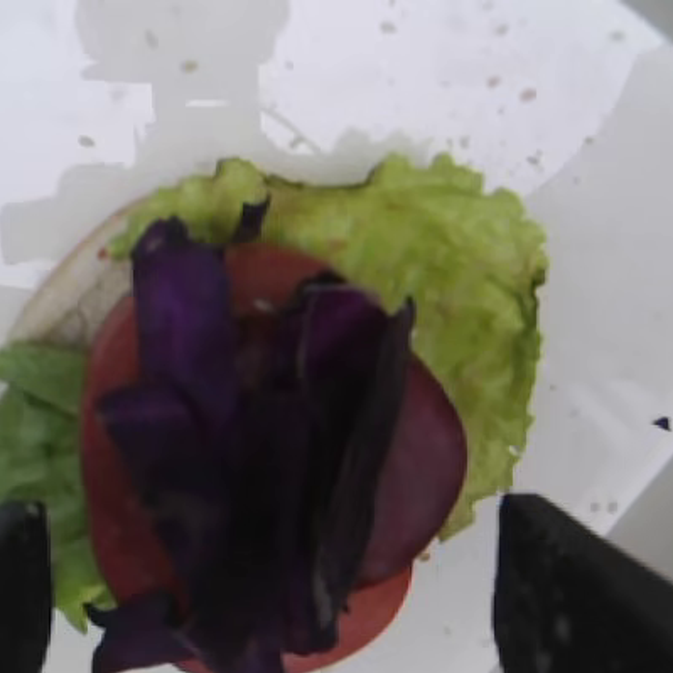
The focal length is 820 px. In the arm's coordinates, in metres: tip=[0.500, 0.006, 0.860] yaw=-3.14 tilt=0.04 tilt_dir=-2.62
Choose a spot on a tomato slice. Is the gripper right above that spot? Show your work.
Tomato slice: at (395, 488)
Going straight down, the gripper lands at: (270, 511)
Offset right in the picture ≈ 0.025 m
Offset up in the picture ≈ -0.007 m (measured in the arm's xy plane; from this camera angle, the point appears above the landing spot)
Picture right, in the arm's axes = (cos(yaw), sin(yaw)) = (cos(-3.14), sin(-3.14)) = (-1.000, -0.002)
Picture up, in the arm's axes = (-sin(yaw), cos(yaw)) = (0.002, -1.000)
Move = offset right * picture right + offset up * picture up = 0.025 * (-1.000, -0.002) + (-0.007) * (0.002, -1.000) = (-0.025, 0.007) m
Goal = tip + move = (0.500, 0.006) + (-0.025, 0.007) = (0.475, 0.013) m
Length of the move = sqrt((-0.025)^2 + 0.007^2) = 0.026 m
Lined up (within 0.02 m)? 0.026 >= 0.02, so no
